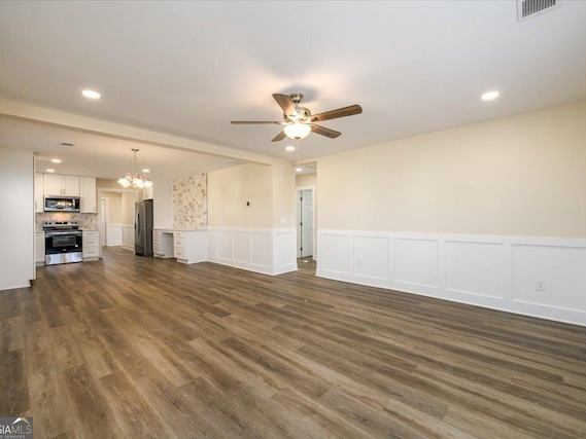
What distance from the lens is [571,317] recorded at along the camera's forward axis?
9.77 ft

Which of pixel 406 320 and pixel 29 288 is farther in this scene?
pixel 29 288

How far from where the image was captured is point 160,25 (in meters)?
1.74

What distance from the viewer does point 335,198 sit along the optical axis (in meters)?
5.28

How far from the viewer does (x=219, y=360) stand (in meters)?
2.34

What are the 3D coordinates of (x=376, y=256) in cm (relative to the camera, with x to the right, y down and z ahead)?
(149, 66, 466)

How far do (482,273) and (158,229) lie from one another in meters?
8.16

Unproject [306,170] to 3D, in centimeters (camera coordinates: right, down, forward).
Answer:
(37, -133, 704)

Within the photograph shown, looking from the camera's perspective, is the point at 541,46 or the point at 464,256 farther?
the point at 464,256

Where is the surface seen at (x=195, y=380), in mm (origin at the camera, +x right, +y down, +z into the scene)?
(-757, 1254, 2049)

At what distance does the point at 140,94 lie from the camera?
8.82ft

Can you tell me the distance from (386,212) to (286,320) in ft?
8.33

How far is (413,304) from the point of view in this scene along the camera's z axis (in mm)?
3673

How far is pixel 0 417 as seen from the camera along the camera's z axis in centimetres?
168

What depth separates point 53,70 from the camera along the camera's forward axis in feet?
7.38

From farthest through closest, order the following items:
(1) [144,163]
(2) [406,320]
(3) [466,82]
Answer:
(1) [144,163]
(2) [406,320]
(3) [466,82]

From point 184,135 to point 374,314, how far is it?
3.75 metres

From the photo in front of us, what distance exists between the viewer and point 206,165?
6335mm

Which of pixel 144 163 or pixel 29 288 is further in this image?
pixel 144 163

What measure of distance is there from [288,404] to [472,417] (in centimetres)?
116

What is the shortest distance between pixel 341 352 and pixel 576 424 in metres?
1.54

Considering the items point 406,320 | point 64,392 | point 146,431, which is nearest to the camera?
point 146,431

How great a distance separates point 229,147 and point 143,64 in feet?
8.49
